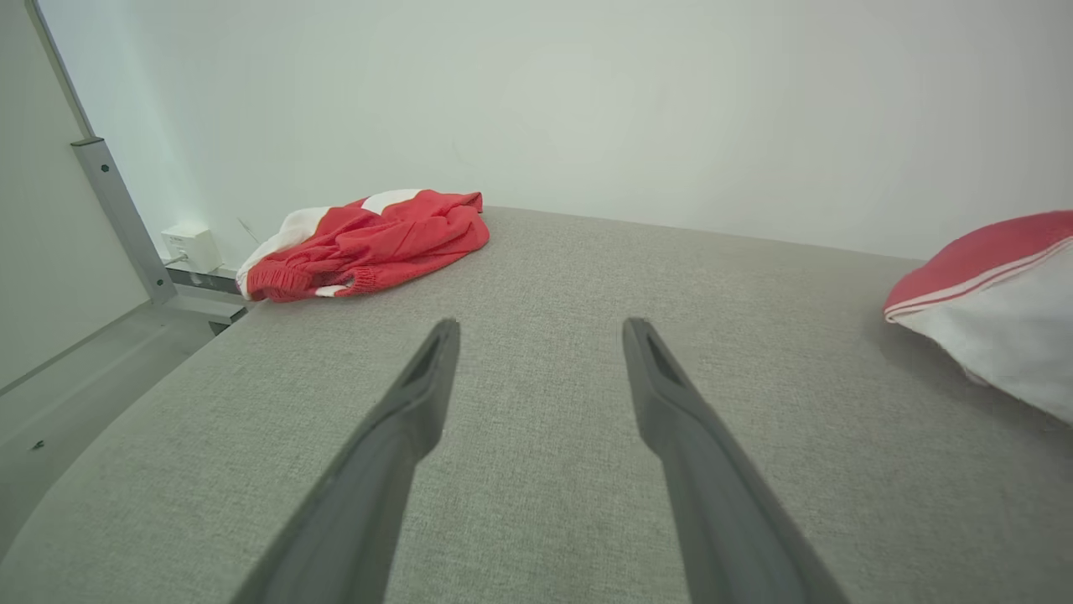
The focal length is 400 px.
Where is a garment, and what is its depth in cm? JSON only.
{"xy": [348, 250], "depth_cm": 31.0}
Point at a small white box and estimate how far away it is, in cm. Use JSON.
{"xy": [188, 240], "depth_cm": 77.1}
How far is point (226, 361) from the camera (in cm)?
26.8
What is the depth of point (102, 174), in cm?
61.4
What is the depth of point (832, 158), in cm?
55.0
